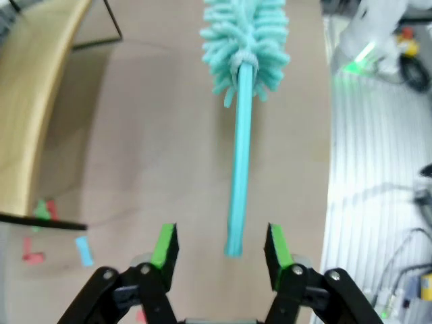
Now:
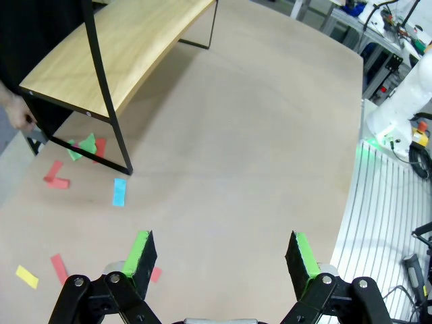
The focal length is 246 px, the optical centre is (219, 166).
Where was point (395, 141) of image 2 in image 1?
[378, 60]
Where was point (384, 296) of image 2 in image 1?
[400, 244]
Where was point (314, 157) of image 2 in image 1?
[279, 131]
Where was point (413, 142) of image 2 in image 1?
[400, 53]
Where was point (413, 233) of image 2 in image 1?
[420, 174]
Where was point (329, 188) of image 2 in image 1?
[304, 165]
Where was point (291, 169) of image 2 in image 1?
[252, 158]
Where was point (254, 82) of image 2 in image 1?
[182, 59]
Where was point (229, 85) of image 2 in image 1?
[154, 76]
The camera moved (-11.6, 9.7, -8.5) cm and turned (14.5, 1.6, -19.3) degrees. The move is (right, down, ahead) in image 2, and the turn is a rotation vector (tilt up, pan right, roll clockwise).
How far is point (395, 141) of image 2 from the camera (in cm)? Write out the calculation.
Same point in image 1: (378, 60)
Lens distortion: too large to triangulate
Estimated depth ≈ 71.8 cm
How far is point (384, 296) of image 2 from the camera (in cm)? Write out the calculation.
Same point in image 1: (400, 244)
Lens distortion: too large to triangulate
Estimated depth ≈ 50.5 cm
